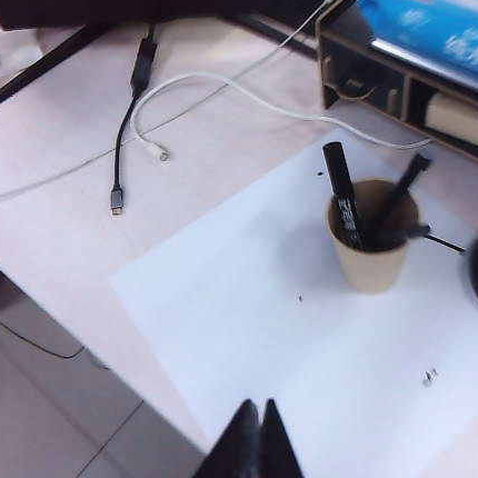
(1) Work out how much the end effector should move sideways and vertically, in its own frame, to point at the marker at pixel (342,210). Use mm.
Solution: 30 millimeters to the right, 132 millimeters down.
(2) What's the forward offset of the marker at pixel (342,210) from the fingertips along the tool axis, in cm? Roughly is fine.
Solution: 29 centimeters.
